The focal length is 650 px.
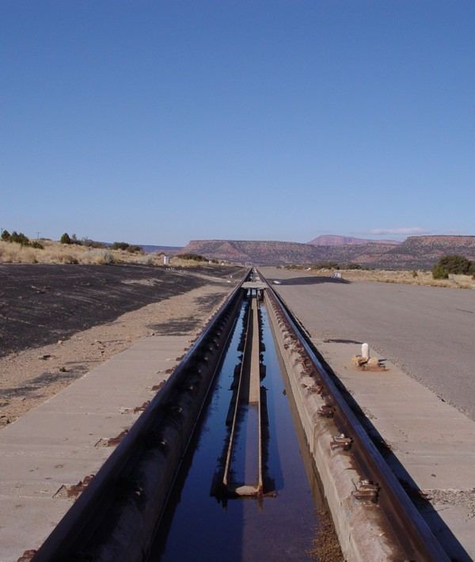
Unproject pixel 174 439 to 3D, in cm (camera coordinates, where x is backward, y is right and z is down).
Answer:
(-607, -58, 147)

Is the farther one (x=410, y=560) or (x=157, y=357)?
(x=157, y=357)

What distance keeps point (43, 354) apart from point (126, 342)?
2211 mm

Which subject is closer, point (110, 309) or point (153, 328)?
point (153, 328)

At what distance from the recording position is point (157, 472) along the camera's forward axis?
5066 mm

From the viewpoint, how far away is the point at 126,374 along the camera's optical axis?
29.8ft

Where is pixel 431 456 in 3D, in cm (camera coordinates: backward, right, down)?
(-559, 166, 150)

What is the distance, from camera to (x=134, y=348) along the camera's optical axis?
11.7 m

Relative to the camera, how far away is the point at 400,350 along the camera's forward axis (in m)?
12.9

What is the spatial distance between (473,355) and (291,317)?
24.2 ft

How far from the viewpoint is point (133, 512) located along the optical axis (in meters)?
4.14

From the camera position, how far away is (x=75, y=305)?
60.6ft

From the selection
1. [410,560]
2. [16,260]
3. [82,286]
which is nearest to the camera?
[410,560]

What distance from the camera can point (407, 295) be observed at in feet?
117

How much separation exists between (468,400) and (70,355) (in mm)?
6454

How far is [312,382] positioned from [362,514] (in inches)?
170

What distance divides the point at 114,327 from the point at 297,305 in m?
11.5

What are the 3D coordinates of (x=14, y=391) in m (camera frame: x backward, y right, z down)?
(-8.08, -2.75, 1.36)

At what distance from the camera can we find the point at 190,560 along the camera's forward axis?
14.1 feet

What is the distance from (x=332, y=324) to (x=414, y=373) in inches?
307

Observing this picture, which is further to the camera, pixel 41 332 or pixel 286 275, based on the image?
pixel 286 275

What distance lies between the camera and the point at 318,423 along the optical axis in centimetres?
644

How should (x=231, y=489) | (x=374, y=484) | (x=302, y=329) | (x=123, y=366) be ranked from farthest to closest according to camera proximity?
1. (x=302, y=329)
2. (x=123, y=366)
3. (x=231, y=489)
4. (x=374, y=484)
